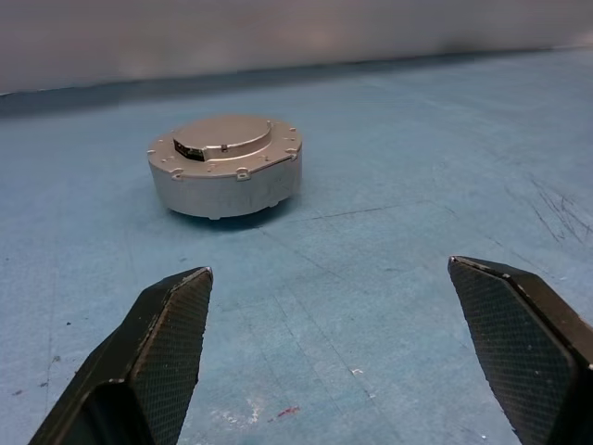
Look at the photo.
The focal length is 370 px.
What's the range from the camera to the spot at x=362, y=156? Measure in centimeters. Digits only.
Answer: 30
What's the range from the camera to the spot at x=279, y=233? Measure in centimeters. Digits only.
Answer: 21
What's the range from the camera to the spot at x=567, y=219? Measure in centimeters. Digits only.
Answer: 22
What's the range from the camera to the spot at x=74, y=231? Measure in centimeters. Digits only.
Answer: 21
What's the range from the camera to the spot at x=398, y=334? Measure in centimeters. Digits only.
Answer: 15
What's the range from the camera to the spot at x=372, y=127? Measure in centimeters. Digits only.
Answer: 36
